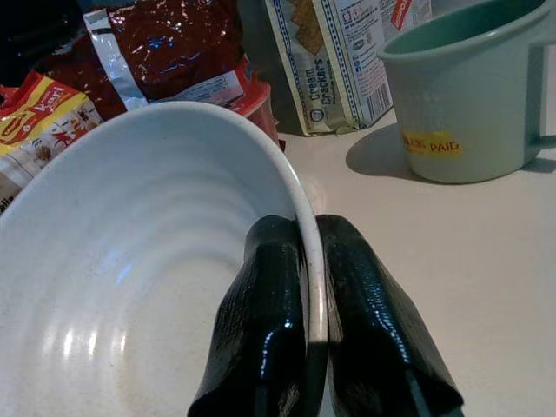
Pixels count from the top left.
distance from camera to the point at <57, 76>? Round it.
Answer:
28 cm
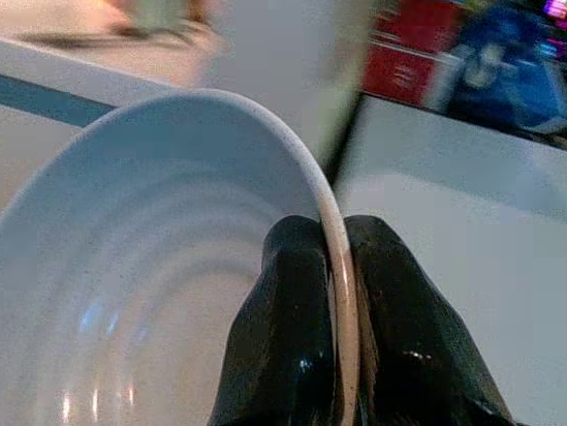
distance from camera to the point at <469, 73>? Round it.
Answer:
91 cm
